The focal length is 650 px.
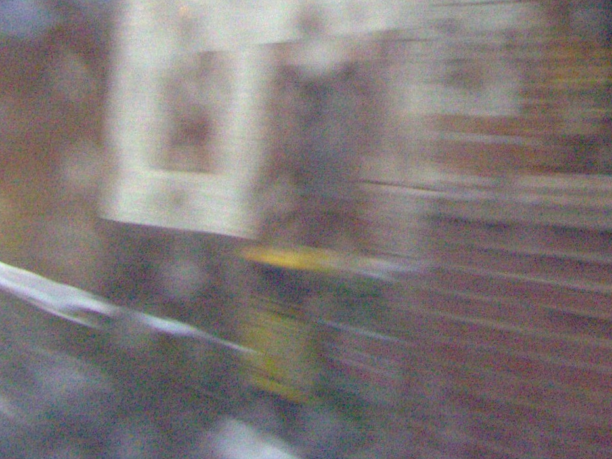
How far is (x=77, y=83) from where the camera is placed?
6.80m

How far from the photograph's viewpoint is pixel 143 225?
19.5 feet

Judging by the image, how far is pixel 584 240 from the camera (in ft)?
6.85

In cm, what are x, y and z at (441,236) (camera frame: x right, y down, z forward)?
(53, 3, 249)

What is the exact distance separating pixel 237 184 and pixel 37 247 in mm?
3070

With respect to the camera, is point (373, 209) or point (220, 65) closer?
point (373, 209)

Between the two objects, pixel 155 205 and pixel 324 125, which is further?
pixel 155 205

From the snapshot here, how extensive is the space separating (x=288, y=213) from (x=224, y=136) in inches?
31.3

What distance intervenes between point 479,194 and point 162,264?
3813 millimetres

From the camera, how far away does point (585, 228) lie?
6.81 feet

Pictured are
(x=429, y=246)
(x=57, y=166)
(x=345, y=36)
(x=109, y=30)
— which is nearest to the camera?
(x=429, y=246)

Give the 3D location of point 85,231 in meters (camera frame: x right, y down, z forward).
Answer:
(-2.05, 0.00, 6.67)

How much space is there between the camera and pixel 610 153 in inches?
151

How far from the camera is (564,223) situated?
83.4 inches

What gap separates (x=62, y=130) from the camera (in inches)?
276

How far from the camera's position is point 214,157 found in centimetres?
529

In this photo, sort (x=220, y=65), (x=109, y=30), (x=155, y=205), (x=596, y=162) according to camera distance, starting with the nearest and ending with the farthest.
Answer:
(x=596, y=162) < (x=220, y=65) < (x=155, y=205) < (x=109, y=30)

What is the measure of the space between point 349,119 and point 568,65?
166 cm

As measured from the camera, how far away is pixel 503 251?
2319mm

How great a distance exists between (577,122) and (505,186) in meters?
2.13

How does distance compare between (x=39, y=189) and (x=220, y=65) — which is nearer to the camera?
(x=220, y=65)

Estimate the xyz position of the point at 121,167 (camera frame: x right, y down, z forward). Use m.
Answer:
(-1.61, -0.54, 6.18)

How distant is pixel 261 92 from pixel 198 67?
719 millimetres
